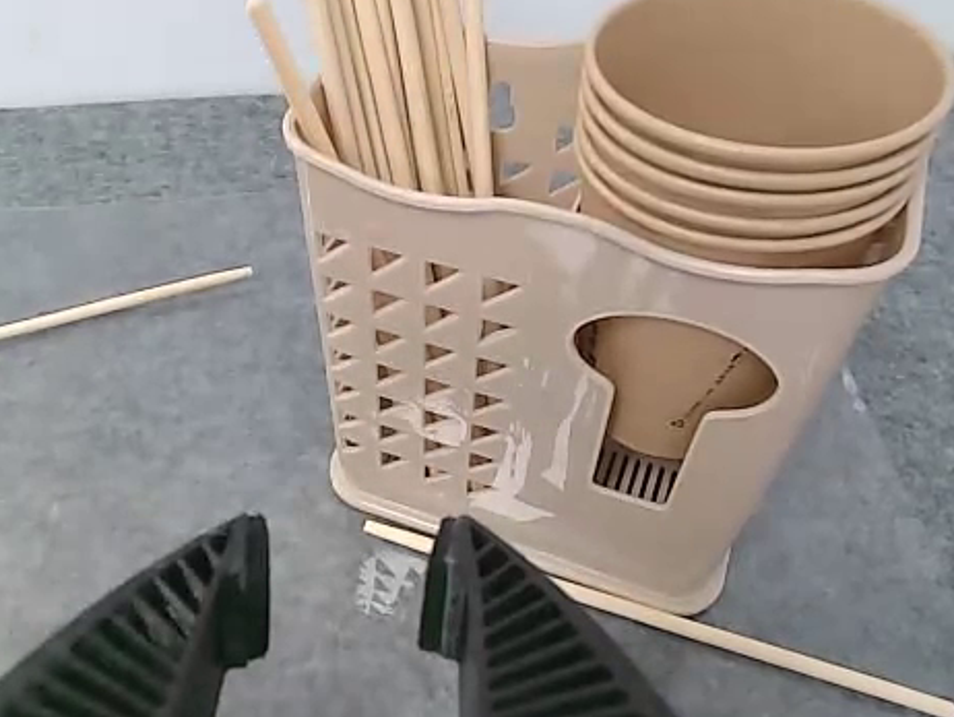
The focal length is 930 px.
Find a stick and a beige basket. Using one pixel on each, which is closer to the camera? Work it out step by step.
Stick: pixel (44, 323), depth ≈ 41.1 cm
Beige basket: pixel (471, 408), depth ≈ 27.5 cm
Compare the depths: 27.5 < 41.1
Closer: beige basket
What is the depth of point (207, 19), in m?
0.48
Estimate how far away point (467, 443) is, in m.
0.29
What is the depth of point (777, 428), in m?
0.23
